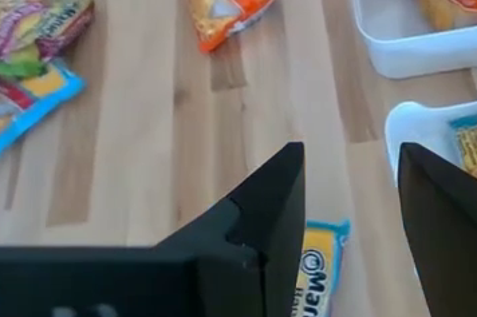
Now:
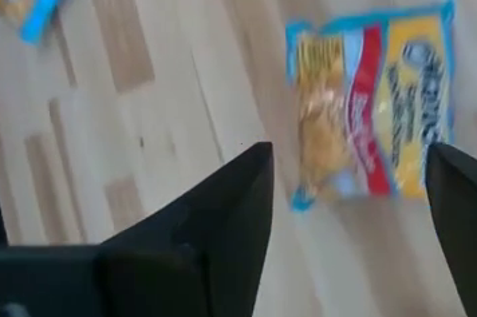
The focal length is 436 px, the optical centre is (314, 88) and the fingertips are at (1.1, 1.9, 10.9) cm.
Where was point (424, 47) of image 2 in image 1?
[316, 257]
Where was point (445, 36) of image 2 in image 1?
[336, 252]
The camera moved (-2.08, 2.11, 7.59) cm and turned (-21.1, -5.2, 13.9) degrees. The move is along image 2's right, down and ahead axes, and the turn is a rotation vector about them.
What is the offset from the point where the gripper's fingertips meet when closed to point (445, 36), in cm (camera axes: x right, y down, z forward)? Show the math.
Same point in image 1: (336, 252)
Lens distortion: small
Corrected for the turn = (336, 252) rotated by (21.1, 5.2, -13.9) degrees = (391, 72)
Shift in x = 391 - 445 = -54 px
Pixels from centre = 391 - 314 = 77 px
Depth = (focal length * move right - pixels from centre * move ahead) / shift = (436 * (-2.08) - 77 * 7.59) / (-54) = (-906.88 - 584.43) / (-54) = -1491.31 / (-54) = 27.6 cm
Right of the camera = (x - centre x) * depth / focal length = (445 - 314) * 27.6 / 436 = 8.3 cm
Down from the camera = (y - centre y) * depth / focal length = (36 - 88) * 27.6 / 436 = -3.3 cm
From the fingertips = (right, down, depth) - fingertips = (8.3, -3.3, 27.6) - (1.1, 1.9, 10.9) = (7.2, -5.2, 16.7) cm
Between the fingers? no
